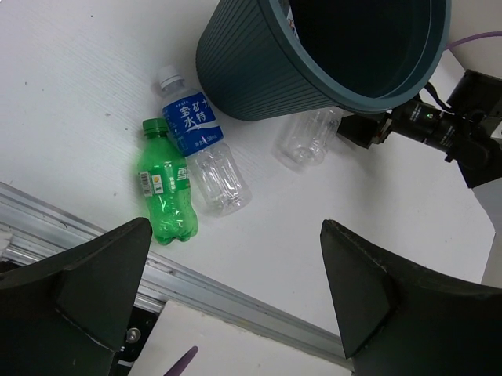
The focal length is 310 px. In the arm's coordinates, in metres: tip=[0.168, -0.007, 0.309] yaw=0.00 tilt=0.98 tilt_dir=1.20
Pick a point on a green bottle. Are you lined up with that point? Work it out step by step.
Green bottle: at (165, 192)
Spot straight below the gripper: (137, 204)
Error right in the image ≈ 0.024 m
Error up in the image ≈ 0.016 m
Image right, in the arm's axes = (cos(yaw), sin(yaw)) = (cos(0.00), sin(0.00)) = (1.000, 0.000)
Image up, in the arm's axes = (-sin(yaw), cos(yaw)) = (0.000, 1.000)
Move = error right × image right + error up × image up = 0.024 × (1.000, 0.000) + 0.016 × (0.000, 1.000) = (0.024, 0.016) m
Target = tip + move = (0.168, -0.007) + (0.024, 0.016) = (0.192, 0.009) m
Length of the move = √(0.024² + 0.016²) = 0.029 m
Lined up (within 0.02 m)? 0.029 ≥ 0.02, so no
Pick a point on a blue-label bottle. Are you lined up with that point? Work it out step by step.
Blue-label bottle: at (196, 137)
Spot straight below the gripper: (137, 204)
Error right in the image ≈ 0.062 m
Error up in the image ≈ 0.085 m
Image right, in the arm's axes = (cos(yaw), sin(yaw)) = (cos(0.00), sin(0.00)) = (1.000, 0.000)
Image up, in the arm's axes = (-sin(yaw), cos(yaw)) = (0.000, 1.000)
Move = error right × image right + error up × image up = 0.062 × (1.000, 0.000) + 0.085 × (0.000, 1.000) = (0.062, 0.085) m
Target = tip + move = (0.168, -0.007) + (0.062, 0.085) = (0.230, 0.078) m
Length of the move = √(0.062² + 0.085²) = 0.105 m
Lined up (within 0.02 m)? 0.105 ≥ 0.02, so no
